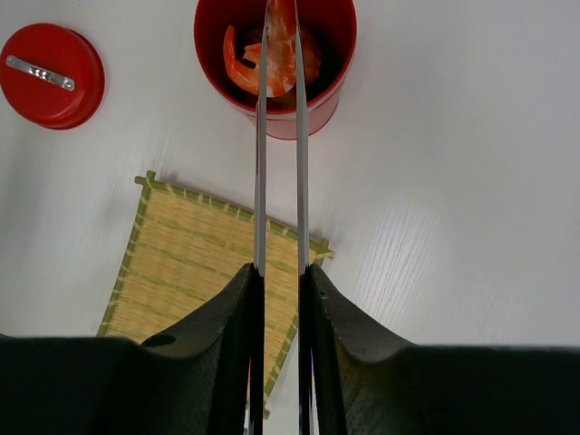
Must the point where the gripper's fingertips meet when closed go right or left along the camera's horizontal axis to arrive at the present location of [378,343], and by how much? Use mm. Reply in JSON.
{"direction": "right", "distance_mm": 22}

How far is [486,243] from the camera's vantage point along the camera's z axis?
381 mm

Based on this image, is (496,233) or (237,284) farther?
(496,233)

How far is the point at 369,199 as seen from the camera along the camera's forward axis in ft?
1.26

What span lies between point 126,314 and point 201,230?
0.13 m

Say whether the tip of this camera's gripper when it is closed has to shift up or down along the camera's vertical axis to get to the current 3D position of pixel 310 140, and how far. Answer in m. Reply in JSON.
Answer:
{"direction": "up", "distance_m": 0.105}

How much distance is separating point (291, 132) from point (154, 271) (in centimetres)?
21.9

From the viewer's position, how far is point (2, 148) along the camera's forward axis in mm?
404

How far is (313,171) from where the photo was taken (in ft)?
1.26

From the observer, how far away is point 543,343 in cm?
38.8

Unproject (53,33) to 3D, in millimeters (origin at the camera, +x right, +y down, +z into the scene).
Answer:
(-248, -195, 367)

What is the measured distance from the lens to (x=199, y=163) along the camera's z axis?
1.285ft

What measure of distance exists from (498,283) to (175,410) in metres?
0.42

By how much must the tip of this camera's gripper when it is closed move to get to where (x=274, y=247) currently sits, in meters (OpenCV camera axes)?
(-0.013, 0.009, 0.238)

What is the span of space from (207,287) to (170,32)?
0.926 feet

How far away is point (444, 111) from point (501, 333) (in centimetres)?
25.2

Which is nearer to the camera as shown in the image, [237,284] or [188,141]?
[237,284]

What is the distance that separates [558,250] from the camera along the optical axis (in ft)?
1.24

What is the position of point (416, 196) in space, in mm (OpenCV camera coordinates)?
(136, -26, 380)

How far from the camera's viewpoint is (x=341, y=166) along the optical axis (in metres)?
0.38

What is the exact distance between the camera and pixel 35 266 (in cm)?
41.7

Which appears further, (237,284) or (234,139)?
(234,139)

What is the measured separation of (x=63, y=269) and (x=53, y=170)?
0.380ft

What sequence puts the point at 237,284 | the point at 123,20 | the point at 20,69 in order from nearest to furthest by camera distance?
1. the point at 237,284
2. the point at 20,69
3. the point at 123,20

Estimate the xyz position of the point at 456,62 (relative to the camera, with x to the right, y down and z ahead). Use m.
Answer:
(0.172, -0.164, 0.363)

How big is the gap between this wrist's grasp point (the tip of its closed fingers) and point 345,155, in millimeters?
256

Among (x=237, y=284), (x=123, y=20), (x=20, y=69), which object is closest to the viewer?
(x=237, y=284)
